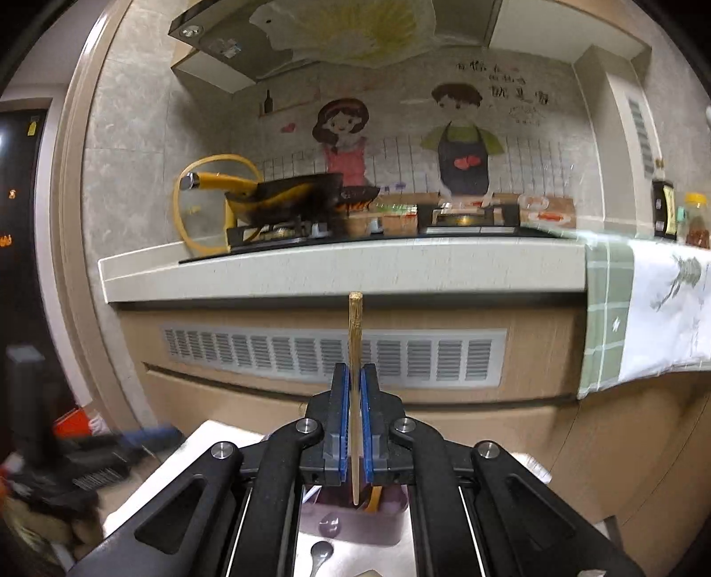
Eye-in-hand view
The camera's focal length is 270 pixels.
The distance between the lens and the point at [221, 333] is 15.7 inches.
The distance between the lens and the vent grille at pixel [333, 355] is 14.0 inches.
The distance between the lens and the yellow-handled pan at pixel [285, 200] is 21.5 inches.
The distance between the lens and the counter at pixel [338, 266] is 11.6 inches.
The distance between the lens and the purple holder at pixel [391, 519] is 8.0 inches.
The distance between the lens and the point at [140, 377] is 21.1 inches.
